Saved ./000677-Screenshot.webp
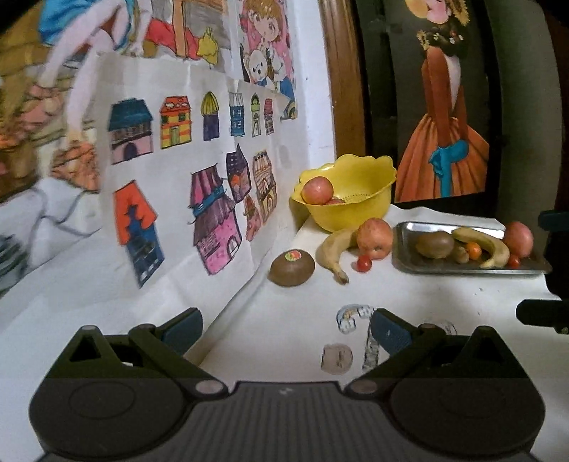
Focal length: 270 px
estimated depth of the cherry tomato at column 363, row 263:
390 mm
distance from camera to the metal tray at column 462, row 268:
348 mm
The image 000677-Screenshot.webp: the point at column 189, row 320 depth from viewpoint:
119 mm
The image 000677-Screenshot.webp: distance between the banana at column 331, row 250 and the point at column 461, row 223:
354 mm
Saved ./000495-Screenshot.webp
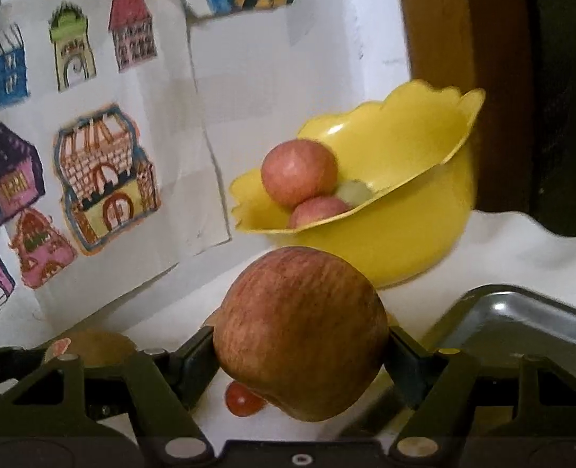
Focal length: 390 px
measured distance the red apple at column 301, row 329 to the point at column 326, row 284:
16 mm
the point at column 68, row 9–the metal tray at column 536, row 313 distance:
407 mm
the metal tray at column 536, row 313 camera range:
236 mm
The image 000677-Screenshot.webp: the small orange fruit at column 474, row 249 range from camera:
369 mm
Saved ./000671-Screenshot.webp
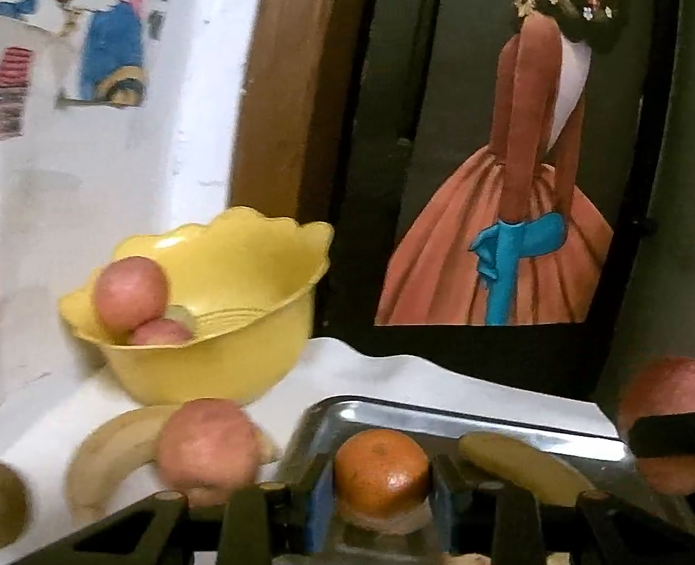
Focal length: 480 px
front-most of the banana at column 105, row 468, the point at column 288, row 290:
The banana at column 105, row 468
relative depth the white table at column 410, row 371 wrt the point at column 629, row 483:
155 mm
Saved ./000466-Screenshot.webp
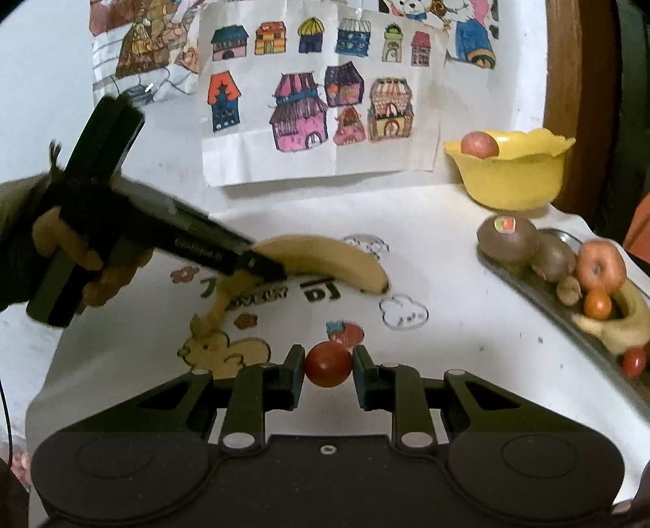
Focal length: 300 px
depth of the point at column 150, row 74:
264 mm
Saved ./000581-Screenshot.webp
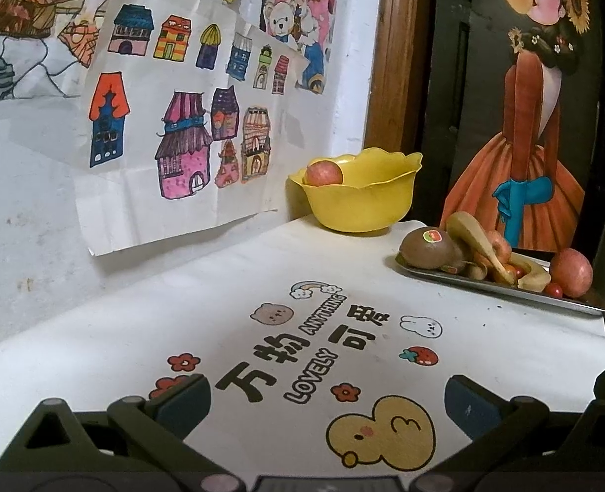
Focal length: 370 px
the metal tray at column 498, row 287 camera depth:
378 mm
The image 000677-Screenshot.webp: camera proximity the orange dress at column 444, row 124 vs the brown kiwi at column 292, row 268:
The brown kiwi
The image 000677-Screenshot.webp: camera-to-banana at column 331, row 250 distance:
419 mm
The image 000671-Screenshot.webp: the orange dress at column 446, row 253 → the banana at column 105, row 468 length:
688 mm
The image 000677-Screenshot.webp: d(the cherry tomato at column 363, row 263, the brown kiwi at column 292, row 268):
114 mm
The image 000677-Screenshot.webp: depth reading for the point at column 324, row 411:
51 mm
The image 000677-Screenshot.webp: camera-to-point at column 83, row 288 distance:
136 mm
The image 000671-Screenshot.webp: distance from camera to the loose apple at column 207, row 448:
237 mm
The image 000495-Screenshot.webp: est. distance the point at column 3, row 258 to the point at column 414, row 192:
291 mm
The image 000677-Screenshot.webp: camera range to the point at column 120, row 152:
155 mm
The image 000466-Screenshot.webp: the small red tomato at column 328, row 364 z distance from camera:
124 mm
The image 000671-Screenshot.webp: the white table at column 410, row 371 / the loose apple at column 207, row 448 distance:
271 mm
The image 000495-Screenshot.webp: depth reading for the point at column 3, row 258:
240 mm
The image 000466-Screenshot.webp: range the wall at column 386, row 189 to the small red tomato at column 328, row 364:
393 mm
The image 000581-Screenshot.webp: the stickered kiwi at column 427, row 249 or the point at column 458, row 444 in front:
The point at column 458, row 444
